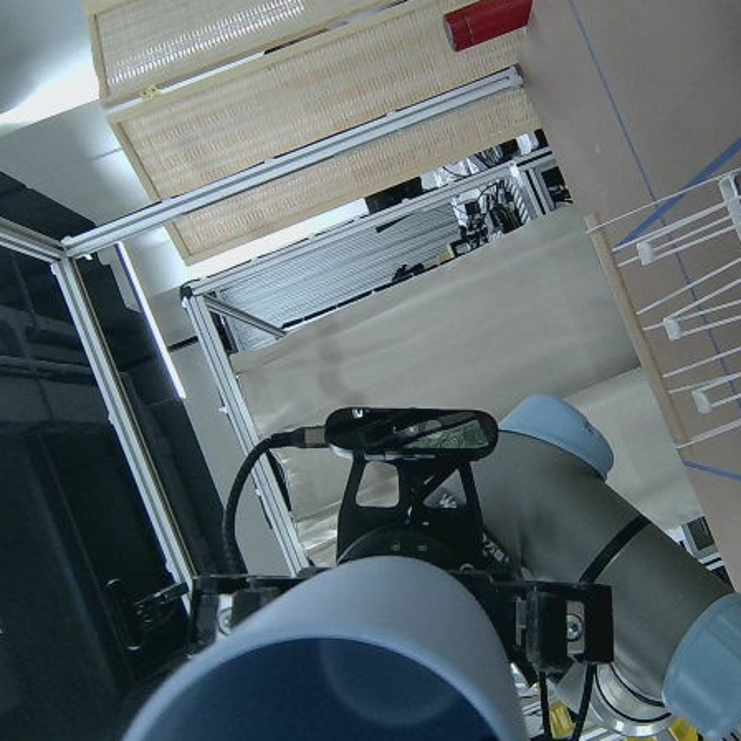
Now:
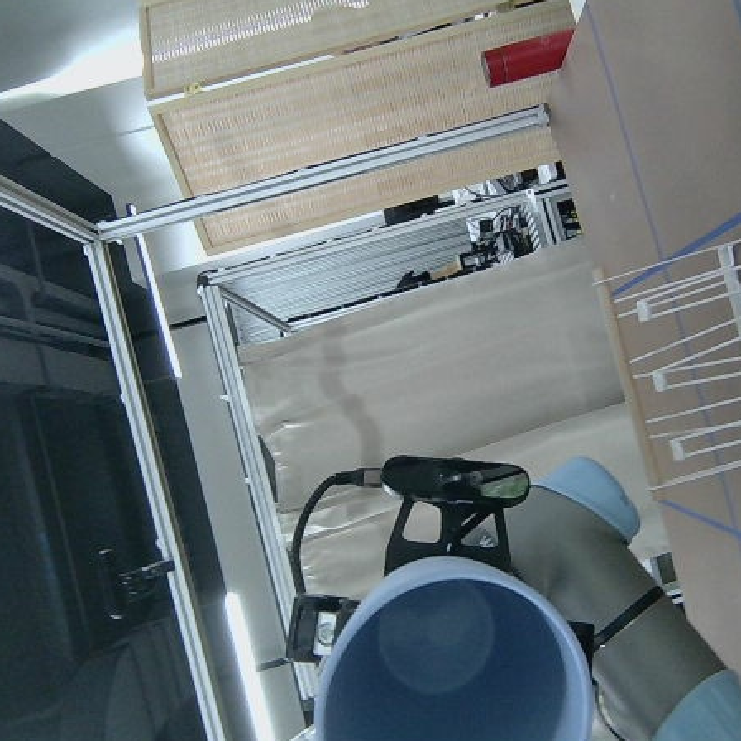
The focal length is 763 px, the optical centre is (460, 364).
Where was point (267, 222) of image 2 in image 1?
[243, 223]
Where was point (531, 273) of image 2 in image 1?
[523, 247]
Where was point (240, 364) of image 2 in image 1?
[235, 374]
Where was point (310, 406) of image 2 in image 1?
[312, 408]
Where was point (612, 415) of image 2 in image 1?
[626, 383]
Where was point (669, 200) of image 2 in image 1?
[659, 139]
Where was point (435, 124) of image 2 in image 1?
[404, 100]
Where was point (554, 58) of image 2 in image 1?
[520, 13]
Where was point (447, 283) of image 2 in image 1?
[438, 269]
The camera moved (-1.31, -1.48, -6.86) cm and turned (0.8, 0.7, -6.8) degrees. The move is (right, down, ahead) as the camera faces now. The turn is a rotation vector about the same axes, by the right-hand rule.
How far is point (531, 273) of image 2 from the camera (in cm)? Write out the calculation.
Same point in image 1: (523, 247)
Lens distortion: small
Corrected for the turn = (523, 247) rotated by (-0.8, -0.7, 6.8) degrees = (526, 266)
Shift in y = 266 − 273 = -7 px, too small to triangulate
Depth by eye ≈ 184.5 cm
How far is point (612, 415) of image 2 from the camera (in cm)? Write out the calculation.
Same point in image 1: (626, 383)
Lens distortion: small
Corrected for the turn = (626, 383) rotated by (-0.8, -0.7, 6.8) degrees = (612, 413)
Shift in y = 413 − 415 = -2 px, too small to triangulate
Depth by eye ≈ 178.5 cm
